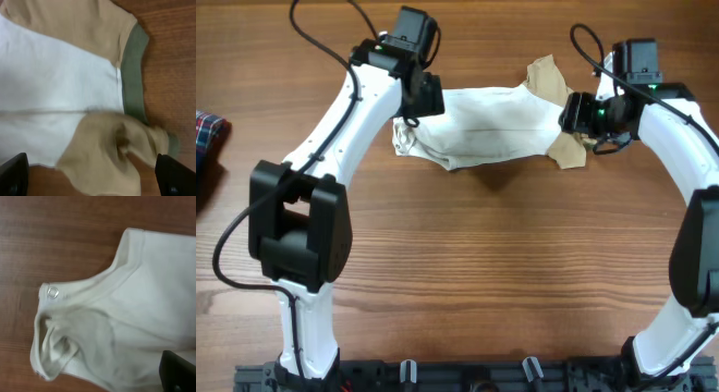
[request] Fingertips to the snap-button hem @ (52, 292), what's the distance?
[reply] Approx. 9.6cm
